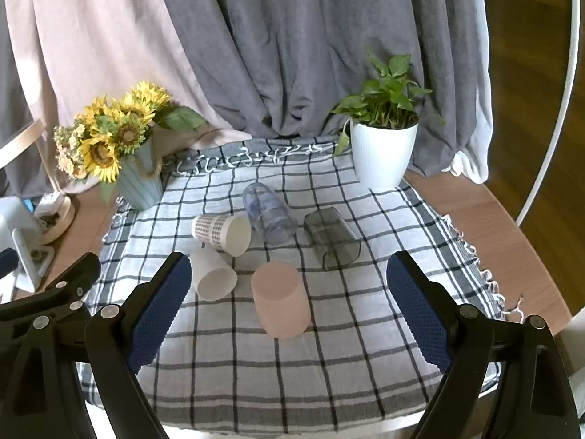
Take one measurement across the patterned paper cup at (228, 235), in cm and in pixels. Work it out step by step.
Physical size ≈ 10.9 cm
Opposite edges: (191, 234), (251, 236)
Apparent size = sqrt((251 - 191)^2 + (236 - 234)^2) = 60 px
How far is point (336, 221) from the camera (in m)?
0.45
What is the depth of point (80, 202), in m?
0.65
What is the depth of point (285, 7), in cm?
48.6
